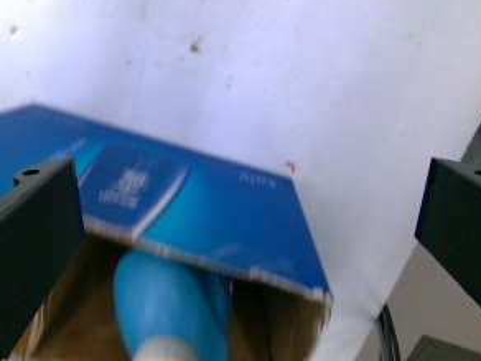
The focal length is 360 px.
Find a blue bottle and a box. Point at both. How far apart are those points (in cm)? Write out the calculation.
Blue bottle: pixel (172, 295), depth ≈ 18.8 cm
Box: pixel (180, 203), depth ≈ 22.6 cm
Gap across the image ≈ 4.5 cm
Depth gap = 22.6 - 18.8 = 3.8 cm
Total distance = √(gap across the image² + depth gap²) = √(4.5² + 3.8²) = 5.9 cm
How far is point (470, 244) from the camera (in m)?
0.08
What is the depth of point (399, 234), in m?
0.34
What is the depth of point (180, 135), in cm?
31.9
